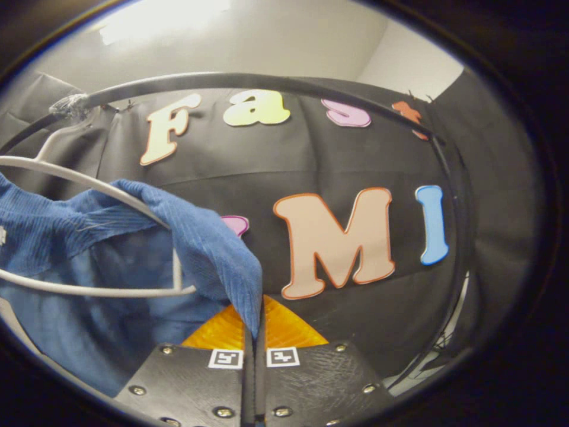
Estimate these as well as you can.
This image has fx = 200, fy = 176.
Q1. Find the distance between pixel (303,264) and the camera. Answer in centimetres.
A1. 46.6

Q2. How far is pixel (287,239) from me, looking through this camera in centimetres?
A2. 47.9

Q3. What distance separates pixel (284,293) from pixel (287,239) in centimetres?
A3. 16.4

